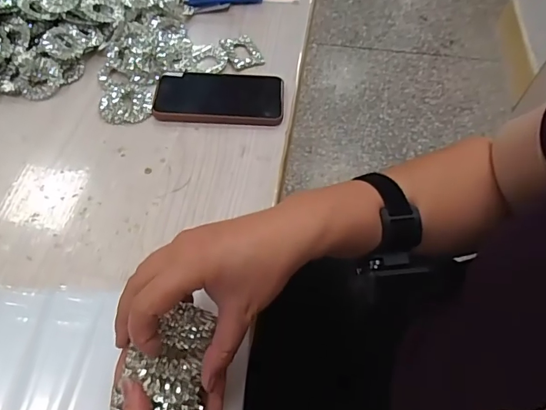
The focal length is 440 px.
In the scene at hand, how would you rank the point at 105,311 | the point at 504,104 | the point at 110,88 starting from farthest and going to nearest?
the point at 504,104 > the point at 110,88 > the point at 105,311

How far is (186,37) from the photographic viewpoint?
23.68 inches

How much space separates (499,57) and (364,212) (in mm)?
1686

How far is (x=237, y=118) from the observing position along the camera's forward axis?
1.719 feet

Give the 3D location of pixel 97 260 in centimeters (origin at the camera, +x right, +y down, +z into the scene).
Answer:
(-17.3, 5.5, 42.9)

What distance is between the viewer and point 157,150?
507 mm

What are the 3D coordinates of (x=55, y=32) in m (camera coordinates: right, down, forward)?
(-0.294, -0.233, 0.568)

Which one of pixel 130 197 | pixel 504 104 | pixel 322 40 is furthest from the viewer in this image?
pixel 322 40

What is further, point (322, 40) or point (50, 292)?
point (322, 40)

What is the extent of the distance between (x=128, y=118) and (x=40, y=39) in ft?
0.58

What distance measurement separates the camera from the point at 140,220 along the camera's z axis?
1.497 feet

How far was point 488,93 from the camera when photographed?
1.63 metres

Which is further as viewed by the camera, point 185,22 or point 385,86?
point 385,86

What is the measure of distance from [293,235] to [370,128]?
1.28 meters

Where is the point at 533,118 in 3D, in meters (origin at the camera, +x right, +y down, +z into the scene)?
(0.218, -0.074, 0.391)

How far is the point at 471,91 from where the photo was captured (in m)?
1.63

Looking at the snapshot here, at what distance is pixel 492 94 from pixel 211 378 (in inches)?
64.23

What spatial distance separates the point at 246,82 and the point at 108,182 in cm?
21.4

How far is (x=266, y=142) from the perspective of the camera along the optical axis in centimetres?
51.8

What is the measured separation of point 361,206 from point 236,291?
4.82 inches

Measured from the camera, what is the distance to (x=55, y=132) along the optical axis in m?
0.51

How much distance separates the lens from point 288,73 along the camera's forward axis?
0.56 metres

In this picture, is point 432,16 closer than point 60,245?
No
